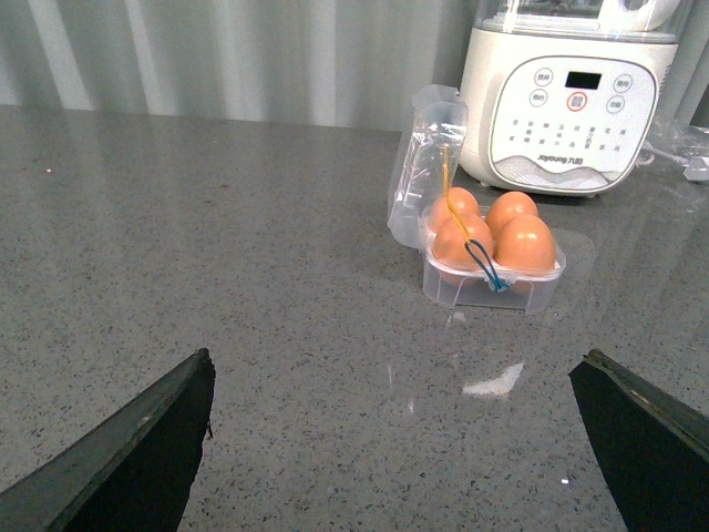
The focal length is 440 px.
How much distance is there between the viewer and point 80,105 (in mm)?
771

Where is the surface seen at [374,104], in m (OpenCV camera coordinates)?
(0.034, -0.278, 0.731)

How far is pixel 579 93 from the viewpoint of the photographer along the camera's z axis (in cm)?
43.0

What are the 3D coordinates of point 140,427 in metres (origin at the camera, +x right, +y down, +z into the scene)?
(-0.035, 0.026, 0.073)

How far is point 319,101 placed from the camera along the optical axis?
0.735m

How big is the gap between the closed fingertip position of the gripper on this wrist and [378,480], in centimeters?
13.0

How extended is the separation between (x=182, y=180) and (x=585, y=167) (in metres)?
0.447

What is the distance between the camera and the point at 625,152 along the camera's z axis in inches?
17.80

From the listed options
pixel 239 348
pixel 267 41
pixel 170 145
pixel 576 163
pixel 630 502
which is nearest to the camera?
pixel 630 502

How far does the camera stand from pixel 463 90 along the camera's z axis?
0.510 meters

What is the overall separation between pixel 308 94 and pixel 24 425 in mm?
637

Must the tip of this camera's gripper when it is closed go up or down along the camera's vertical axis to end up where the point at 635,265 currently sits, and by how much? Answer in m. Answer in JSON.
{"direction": "up", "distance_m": 0.028}

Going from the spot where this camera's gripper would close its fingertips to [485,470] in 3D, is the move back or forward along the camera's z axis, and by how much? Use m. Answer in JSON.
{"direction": "forward", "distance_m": 0.112}

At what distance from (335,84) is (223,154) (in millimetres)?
240

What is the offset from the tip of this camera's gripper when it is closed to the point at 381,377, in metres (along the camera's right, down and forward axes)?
(0.007, 0.041, 0.161)

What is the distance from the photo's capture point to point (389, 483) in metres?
0.206

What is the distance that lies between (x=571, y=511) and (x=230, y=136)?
0.639m

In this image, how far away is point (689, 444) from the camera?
0.071 m

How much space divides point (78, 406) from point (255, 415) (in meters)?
0.095

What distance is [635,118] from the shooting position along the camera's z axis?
17.17 inches

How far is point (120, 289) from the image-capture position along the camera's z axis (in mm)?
325

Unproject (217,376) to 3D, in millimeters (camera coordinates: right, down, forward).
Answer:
(-80, 60, 258)

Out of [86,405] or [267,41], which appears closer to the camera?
[86,405]

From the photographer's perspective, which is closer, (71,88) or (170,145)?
(170,145)

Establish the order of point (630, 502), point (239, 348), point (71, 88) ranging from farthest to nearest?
1. point (71, 88)
2. point (239, 348)
3. point (630, 502)

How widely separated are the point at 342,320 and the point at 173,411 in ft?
0.746
